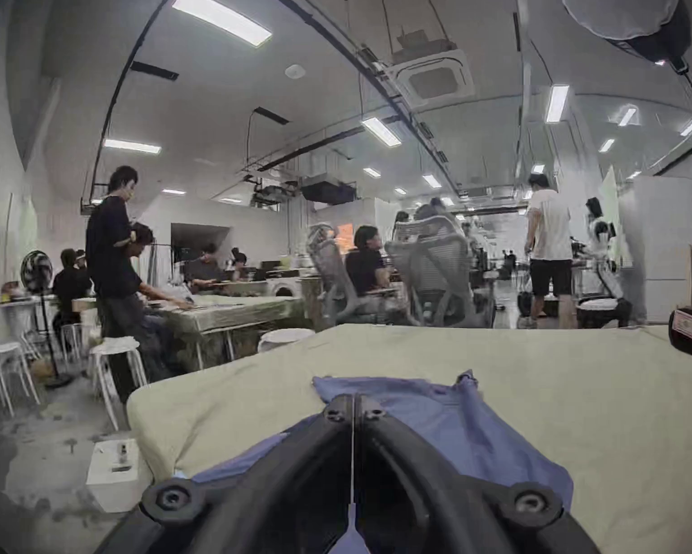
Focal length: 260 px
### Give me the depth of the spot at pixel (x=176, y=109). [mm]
3838

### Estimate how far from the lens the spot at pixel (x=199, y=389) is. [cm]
61.0

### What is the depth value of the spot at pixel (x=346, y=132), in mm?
4967

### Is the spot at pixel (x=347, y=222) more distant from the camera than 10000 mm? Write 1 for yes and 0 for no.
0

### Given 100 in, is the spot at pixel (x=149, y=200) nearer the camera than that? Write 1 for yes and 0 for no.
0

